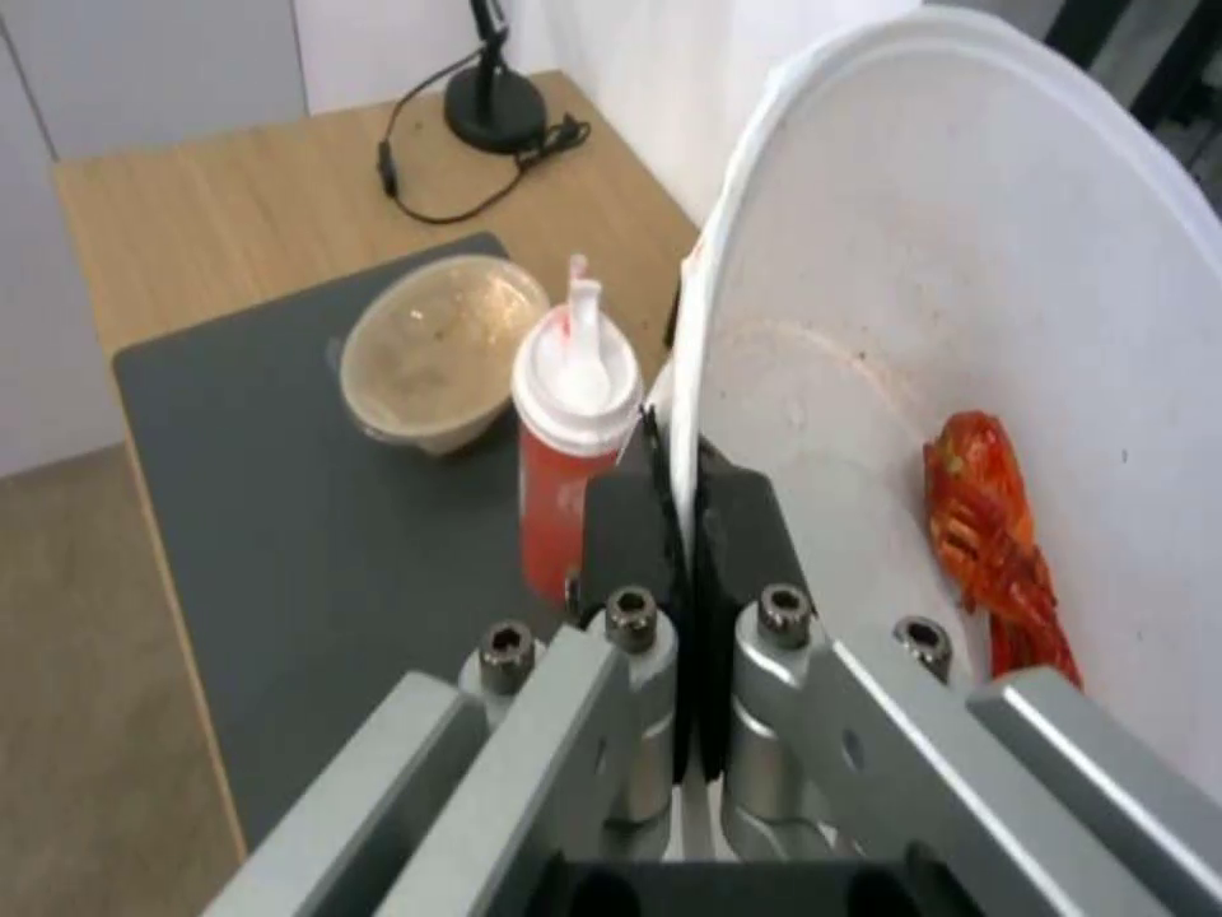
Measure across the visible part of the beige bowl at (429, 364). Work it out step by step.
True size ~ 19.2 cm
Edge pixels: (396, 443), (476, 256)
Size in pixels = sqrt((476 - 396)**2 + (443 - 256)**2) = 203 px
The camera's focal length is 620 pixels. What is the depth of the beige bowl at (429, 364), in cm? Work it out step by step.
Depth = focal length * true size / size in pixels = 620 * 19.2 / 203 = 58.6 cm
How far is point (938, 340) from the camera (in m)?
0.217
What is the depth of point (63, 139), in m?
0.989
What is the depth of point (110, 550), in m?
1.182
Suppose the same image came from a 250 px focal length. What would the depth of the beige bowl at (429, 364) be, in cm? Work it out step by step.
Depth = focal length * true size / size in pixels = 250 * 19.2 / 203 = 23.6 cm
